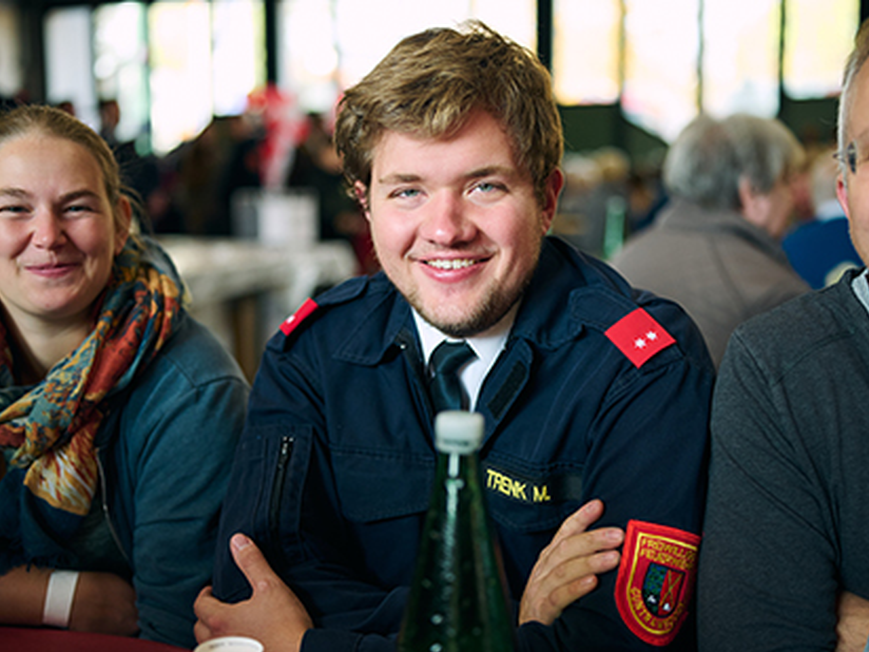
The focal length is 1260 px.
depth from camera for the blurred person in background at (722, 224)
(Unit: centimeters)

182.9

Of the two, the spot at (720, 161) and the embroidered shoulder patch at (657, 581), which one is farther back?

spot at (720, 161)

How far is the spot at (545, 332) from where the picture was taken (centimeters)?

114.3

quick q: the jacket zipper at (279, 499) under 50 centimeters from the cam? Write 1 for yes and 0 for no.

0

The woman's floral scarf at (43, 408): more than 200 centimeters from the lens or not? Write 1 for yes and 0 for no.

0

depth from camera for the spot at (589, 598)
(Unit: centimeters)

102.1

